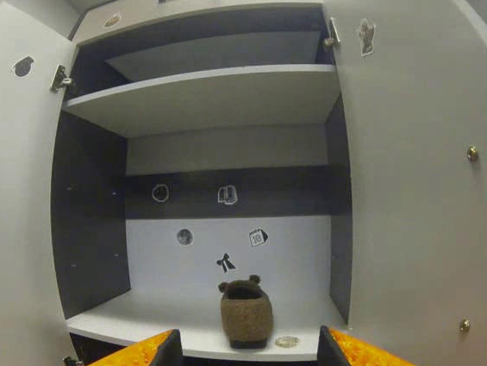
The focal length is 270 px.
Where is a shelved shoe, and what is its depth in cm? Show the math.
Position in the image: (246, 312)
Endpoints: (220, 315), (273, 310)
Size in pixels = sqrt((273 - 220)**2 + (315 - 310)**2) = 53 px
Real size ~ 7.7 cm
Distance from the camera = focal length * real size / size in pixels = 270 * 7.7 / 53 = 39.2 cm
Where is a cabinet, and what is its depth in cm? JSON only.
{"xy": [215, 96], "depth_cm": 43.1}
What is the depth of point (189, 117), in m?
0.523
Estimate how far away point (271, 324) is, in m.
0.385
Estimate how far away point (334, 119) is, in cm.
48.3
